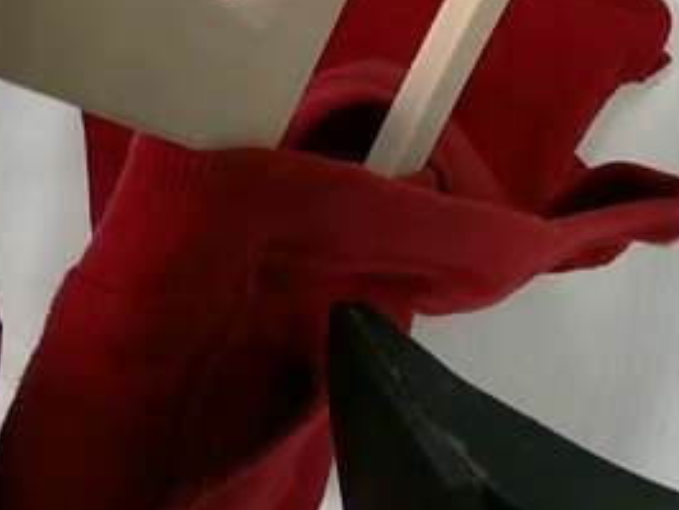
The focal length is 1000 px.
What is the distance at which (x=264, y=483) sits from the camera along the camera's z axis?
0.141 m

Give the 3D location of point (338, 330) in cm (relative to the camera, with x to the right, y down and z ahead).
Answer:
(-0.1, 1.1, 14.5)

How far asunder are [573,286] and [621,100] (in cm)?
8.5

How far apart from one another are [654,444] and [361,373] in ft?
1.205

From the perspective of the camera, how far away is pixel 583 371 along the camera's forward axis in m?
0.466

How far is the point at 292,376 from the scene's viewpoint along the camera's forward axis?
0.142 meters

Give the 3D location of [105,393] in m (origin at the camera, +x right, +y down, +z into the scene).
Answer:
(-0.027, 0.016, 0.112)

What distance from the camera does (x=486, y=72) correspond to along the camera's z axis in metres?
0.437

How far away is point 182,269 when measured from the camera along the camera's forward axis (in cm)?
10.7

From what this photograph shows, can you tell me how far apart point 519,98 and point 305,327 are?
0.317 metres

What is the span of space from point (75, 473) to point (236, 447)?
0.025m

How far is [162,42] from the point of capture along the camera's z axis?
0.301ft

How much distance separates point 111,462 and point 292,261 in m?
0.033

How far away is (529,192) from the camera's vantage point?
17.17 inches

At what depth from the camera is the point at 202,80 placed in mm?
98

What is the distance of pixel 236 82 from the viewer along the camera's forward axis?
103 millimetres

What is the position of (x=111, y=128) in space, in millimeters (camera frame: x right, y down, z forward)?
(-119, -66, 508)
